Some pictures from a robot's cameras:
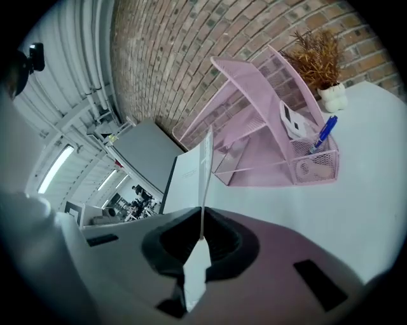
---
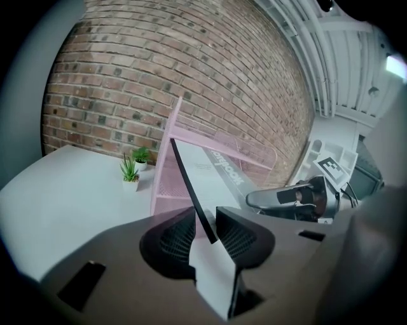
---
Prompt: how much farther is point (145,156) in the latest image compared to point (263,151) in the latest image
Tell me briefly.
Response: 17.6 centimeters, approximately.

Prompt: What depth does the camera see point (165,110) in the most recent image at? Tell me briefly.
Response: 40.6 centimeters.

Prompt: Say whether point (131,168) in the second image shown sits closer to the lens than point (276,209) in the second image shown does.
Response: no

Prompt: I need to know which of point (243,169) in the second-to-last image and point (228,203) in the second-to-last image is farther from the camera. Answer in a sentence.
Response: The farther one is point (228,203) in the second-to-last image.

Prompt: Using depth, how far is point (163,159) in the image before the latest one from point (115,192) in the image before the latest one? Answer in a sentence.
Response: My estimate is 509.2 centimeters.

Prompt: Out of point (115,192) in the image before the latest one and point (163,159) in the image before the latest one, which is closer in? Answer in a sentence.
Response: Point (163,159) in the image before the latest one is closer to the camera.

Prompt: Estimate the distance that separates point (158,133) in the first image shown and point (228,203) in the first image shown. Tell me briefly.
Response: About 96.4 centimeters.

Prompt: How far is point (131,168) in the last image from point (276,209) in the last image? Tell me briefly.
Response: About 34.7 centimeters apart.

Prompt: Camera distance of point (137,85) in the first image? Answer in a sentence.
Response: It's 71.6 centimeters away.

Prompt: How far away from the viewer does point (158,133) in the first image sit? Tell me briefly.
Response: Roughly 95.3 centimeters from the viewpoint.

